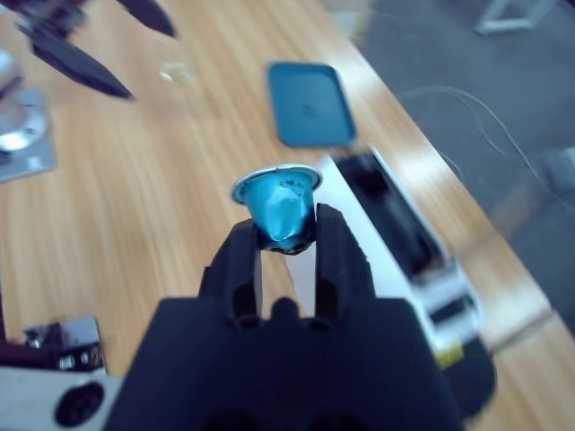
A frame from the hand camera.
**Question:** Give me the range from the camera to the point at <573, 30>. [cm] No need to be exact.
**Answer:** It's 284 centimeters away.

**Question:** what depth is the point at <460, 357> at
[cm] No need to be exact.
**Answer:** Roughly 27 centimeters.

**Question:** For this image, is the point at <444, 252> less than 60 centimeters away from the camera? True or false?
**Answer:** True.

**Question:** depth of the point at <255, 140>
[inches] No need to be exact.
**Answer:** The point at <255, 140> sits about 23 inches away.

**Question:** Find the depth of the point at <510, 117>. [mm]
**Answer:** Its depth is about 1997 millimeters.

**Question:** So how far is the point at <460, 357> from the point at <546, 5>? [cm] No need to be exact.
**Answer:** roughly 368 centimeters

